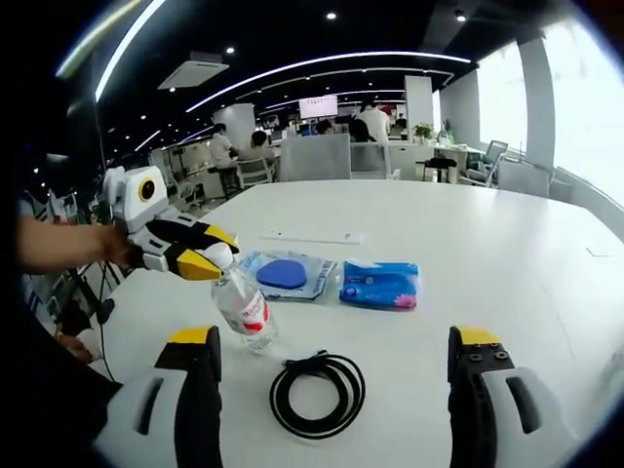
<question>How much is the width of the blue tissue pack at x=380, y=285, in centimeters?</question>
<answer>8.0cm</answer>
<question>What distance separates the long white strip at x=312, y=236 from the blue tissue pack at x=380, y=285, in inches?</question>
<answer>10.9in</answer>
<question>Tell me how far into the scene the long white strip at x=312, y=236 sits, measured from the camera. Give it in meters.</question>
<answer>0.566m</answer>
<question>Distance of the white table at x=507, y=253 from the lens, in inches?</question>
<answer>15.6in</answer>
